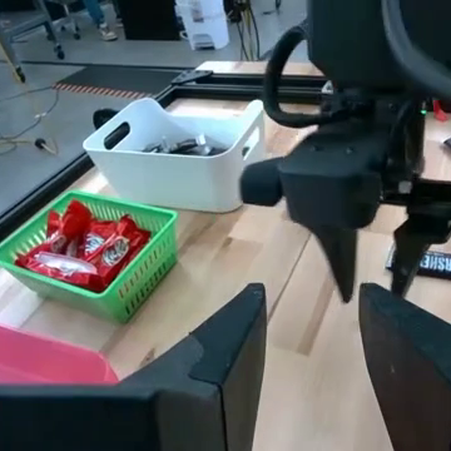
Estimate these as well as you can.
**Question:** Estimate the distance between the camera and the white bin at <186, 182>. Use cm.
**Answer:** 44.9 centimeters

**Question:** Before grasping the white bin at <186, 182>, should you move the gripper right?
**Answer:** no

